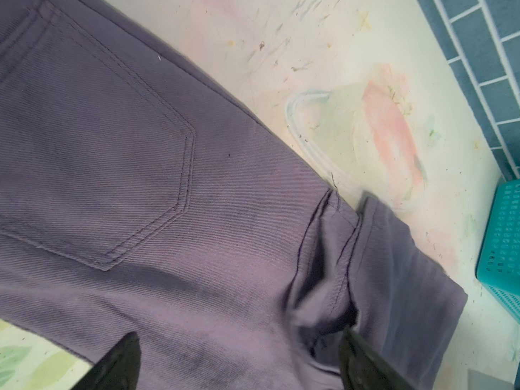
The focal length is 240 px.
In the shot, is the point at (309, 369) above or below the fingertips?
The point at (309, 369) appears below the fingertips in the shot.
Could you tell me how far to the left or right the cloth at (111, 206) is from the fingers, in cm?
Looks like 9.1 centimeters to the left.
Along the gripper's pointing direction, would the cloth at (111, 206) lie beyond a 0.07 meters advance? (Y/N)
Y
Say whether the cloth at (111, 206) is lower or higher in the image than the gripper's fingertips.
The cloth at (111, 206) is higher in the image.
